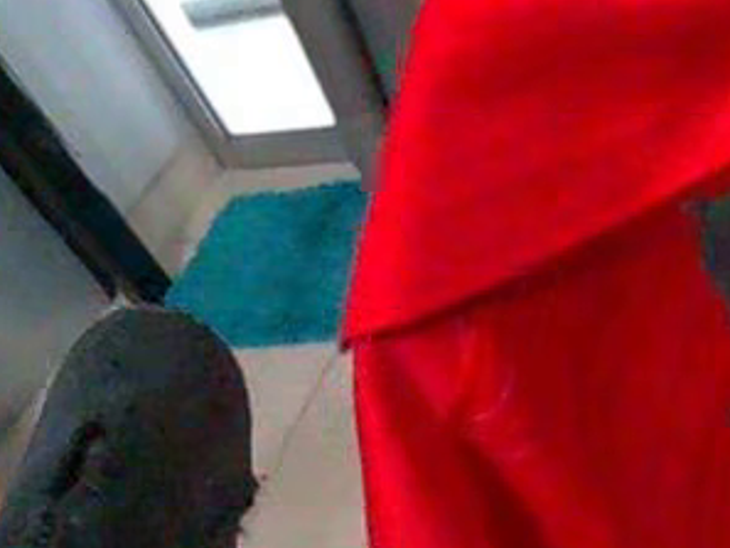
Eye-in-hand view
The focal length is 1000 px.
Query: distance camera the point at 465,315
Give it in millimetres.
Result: 199 mm
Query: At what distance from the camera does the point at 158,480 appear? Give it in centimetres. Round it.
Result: 8 cm
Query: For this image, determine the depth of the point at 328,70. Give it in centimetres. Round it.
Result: 116 cm
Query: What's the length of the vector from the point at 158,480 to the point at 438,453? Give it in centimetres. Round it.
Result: 15 cm
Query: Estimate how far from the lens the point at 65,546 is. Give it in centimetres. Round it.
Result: 7 cm
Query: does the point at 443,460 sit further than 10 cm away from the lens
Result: yes
